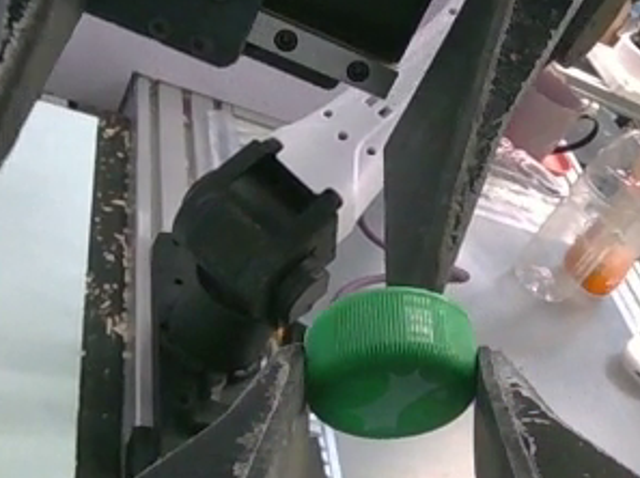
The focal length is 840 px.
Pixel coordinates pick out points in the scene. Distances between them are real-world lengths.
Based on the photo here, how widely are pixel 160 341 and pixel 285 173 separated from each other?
14.5cm

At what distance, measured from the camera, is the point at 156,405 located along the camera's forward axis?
507mm

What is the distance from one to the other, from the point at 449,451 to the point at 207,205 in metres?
0.380

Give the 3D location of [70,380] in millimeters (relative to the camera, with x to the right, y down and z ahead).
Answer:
(-143, 82, 501)

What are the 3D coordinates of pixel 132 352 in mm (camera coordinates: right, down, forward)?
(-117, 72, 542)

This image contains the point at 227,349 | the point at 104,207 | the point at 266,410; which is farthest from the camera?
the point at 104,207

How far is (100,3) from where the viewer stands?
206mm

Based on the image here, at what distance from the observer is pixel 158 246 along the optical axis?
1.947ft

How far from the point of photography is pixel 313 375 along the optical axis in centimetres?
13.7

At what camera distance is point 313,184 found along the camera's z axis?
0.472 metres

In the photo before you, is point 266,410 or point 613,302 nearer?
point 266,410

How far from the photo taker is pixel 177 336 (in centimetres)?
53.1

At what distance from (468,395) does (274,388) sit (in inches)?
1.31

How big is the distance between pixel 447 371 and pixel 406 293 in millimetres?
14

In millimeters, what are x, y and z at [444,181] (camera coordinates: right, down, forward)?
(24, -11, 161)

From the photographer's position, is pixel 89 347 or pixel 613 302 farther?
pixel 613 302

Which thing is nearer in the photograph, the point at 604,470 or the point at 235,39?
the point at 604,470

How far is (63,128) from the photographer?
0.675 metres

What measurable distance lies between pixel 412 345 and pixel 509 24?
0.073 metres

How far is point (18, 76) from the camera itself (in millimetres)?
151

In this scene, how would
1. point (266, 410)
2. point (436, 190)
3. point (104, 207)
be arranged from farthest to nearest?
point (104, 207) > point (436, 190) > point (266, 410)

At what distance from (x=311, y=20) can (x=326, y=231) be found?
0.254m

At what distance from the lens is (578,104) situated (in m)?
0.964
